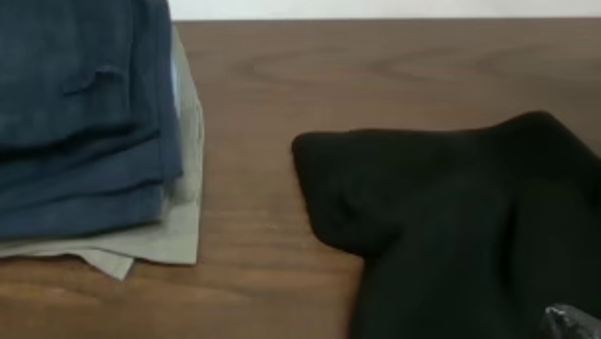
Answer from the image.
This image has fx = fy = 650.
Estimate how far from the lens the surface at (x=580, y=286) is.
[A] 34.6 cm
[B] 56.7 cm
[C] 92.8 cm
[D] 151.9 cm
A
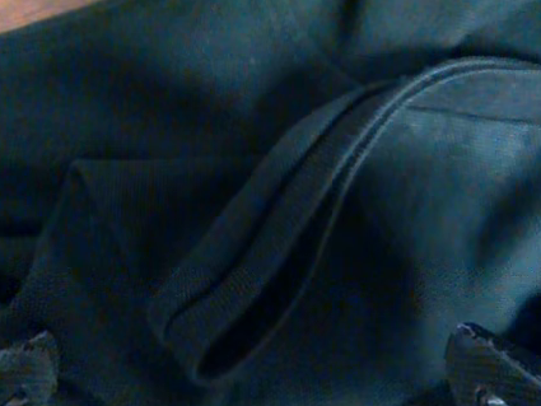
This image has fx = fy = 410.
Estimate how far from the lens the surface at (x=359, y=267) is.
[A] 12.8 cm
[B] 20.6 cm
A
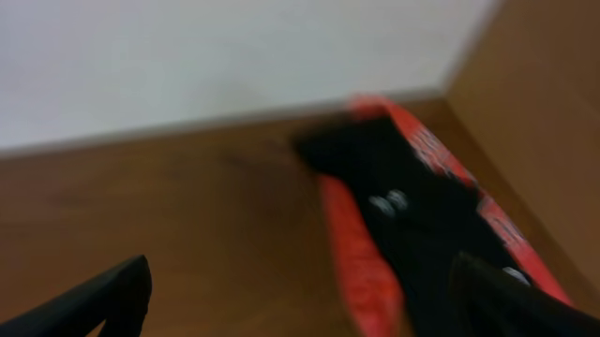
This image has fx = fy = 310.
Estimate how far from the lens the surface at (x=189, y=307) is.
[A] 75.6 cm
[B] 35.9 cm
B
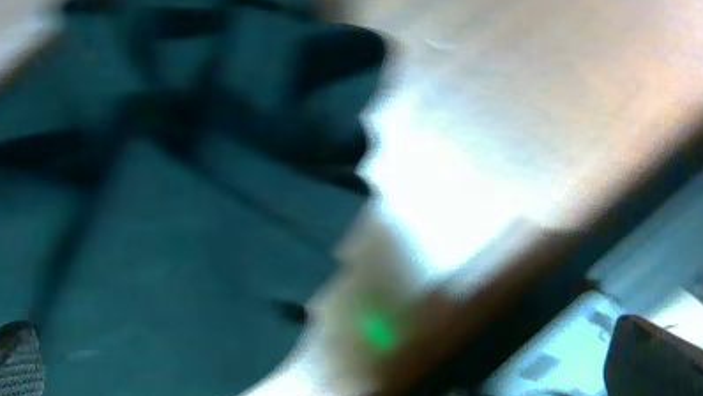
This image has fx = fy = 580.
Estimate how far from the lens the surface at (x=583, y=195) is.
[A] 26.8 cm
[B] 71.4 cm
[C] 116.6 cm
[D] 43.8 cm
A
